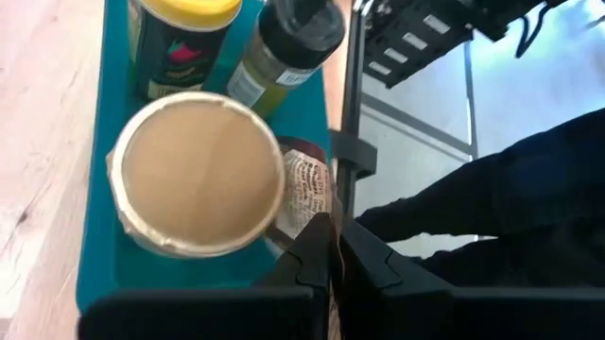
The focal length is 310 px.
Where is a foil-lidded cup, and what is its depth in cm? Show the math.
Location: (198, 175)
Edge pixels: (109, 174), (284, 174)
Size in pixels = 284 - 109 = 175 px
Physical size ~ 5.7 cm
Distance = focal length * physical size / size in pixels = 310 * 5.7 / 175 = 10.1 cm
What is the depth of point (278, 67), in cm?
17.0
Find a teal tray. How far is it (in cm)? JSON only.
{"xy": [95, 274], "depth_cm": 11.9}
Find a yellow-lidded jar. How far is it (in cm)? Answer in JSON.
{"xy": [180, 38], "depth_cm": 13.8}
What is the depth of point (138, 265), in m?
0.181
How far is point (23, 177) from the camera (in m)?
0.168
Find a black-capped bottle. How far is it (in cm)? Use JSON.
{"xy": [287, 47], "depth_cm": 15.7}
